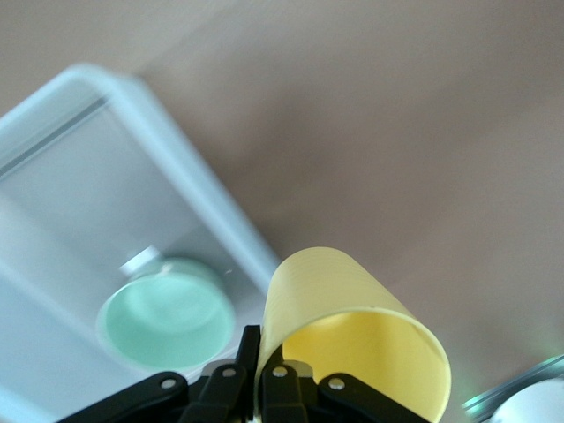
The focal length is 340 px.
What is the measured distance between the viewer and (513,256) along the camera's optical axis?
41.7 centimetres

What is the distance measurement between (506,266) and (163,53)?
0.448 m

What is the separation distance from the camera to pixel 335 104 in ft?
1.011

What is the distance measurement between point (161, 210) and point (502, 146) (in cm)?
34.9

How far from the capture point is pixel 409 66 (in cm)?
30.3

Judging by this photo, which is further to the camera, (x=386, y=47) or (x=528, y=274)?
(x=528, y=274)

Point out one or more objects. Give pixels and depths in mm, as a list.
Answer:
- bowl (167, 321): 376 mm

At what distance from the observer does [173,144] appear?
0.971 feet

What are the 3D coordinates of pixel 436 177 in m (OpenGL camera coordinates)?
(0.161, 0.035, -0.354)

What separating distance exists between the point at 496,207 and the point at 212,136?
12.57 inches

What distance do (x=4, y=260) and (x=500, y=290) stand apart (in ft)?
1.840

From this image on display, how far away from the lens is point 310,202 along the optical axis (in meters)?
0.345

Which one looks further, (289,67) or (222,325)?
(222,325)

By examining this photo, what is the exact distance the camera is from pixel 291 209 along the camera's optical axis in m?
0.345

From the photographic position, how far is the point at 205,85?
285 mm

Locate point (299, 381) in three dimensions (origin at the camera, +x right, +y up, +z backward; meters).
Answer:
(0.006, -0.059, -0.118)

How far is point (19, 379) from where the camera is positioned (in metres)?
0.379

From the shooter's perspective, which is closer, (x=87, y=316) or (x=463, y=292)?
(x=87, y=316)
